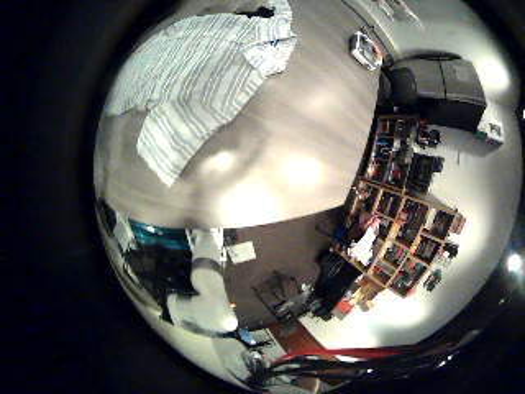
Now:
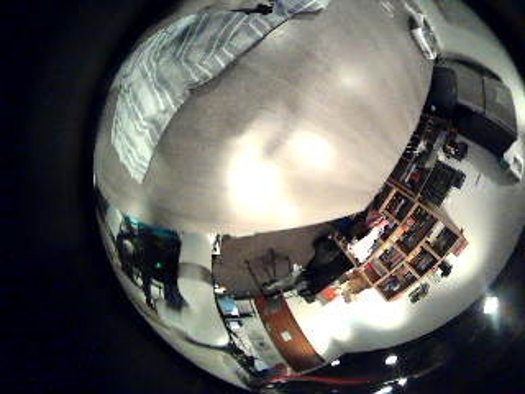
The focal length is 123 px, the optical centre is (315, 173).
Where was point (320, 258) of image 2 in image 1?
[327, 272]
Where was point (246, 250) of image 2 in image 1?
[251, 275]
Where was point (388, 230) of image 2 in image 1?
[385, 229]
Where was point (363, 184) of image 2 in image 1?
[335, 180]
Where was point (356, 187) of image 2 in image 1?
[330, 183]
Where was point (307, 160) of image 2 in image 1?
[286, 164]
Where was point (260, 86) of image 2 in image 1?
[252, 124]
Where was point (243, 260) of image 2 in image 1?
[250, 286]
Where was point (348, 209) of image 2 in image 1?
[328, 202]
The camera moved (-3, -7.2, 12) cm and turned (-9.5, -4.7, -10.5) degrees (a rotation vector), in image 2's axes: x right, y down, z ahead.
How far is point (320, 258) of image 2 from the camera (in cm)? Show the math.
In image 1: (327, 272)
Lens distortion: too large to triangulate
Depth by eye ≈ 173.6 cm
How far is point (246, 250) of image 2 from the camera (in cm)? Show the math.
In image 1: (251, 275)
Lens distortion: too large to triangulate
Depth by eye ≈ 135.5 cm
